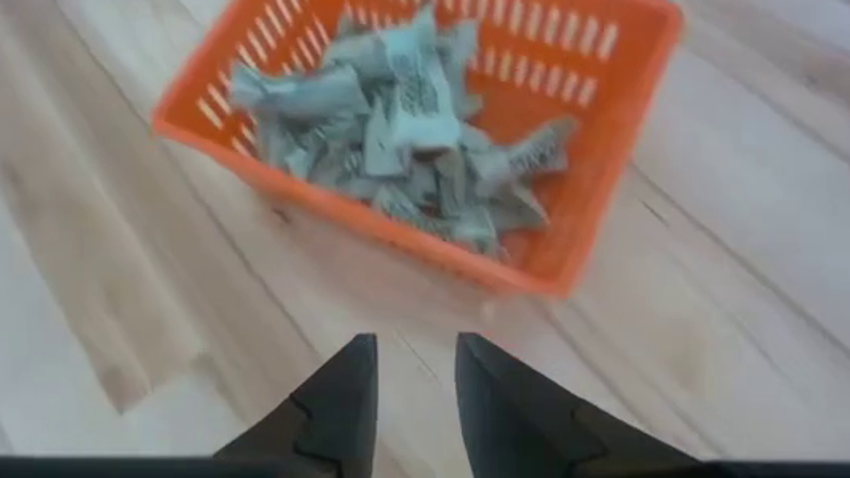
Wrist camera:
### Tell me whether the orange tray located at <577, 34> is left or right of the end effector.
right

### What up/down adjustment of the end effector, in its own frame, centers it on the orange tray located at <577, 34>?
6.8 centimetres up

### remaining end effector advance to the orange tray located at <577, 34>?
11.4 centimetres

